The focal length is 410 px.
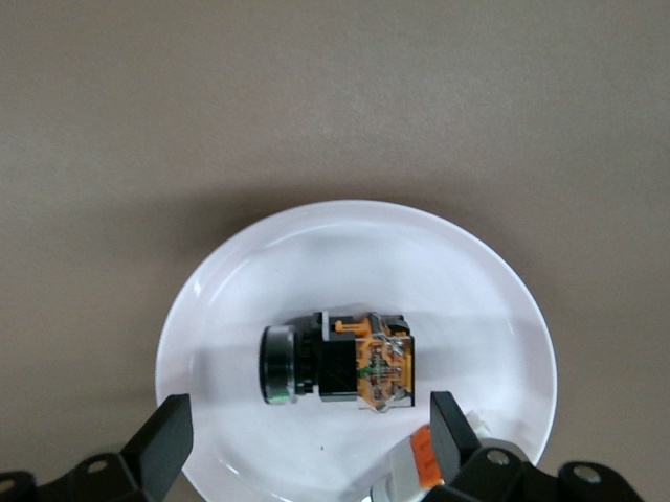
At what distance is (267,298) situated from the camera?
195 mm

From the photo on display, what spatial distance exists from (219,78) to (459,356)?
172 millimetres

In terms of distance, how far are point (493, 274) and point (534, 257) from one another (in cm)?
2.5

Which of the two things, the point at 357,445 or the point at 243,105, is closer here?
the point at 243,105

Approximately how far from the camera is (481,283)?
18.9cm

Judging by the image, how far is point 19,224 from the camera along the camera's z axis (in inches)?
7.70

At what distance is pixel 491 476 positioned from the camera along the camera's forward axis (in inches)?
3.79

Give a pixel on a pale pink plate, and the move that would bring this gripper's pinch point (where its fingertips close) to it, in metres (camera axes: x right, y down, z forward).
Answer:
(419, 251), offset (0.049, -0.060, 0.024)

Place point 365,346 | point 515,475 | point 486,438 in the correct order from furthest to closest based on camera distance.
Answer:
point 486,438, point 365,346, point 515,475

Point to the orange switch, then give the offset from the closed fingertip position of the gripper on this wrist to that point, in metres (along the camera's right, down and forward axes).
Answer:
(336, 361), offset (0.010, -0.013, 0.011)

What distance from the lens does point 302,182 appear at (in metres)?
0.19

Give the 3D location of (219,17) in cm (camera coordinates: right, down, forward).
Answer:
(-5.2, -10.3, 17.6)

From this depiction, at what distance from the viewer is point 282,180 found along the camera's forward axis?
18.9 cm

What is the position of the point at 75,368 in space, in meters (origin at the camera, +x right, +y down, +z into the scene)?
(-0.137, 0.061, 0.210)

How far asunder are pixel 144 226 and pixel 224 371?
8.1 centimetres

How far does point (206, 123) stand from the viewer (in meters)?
0.18

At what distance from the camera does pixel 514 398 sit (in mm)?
199

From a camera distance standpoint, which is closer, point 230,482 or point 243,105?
point 243,105

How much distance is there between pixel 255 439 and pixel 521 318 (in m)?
0.15
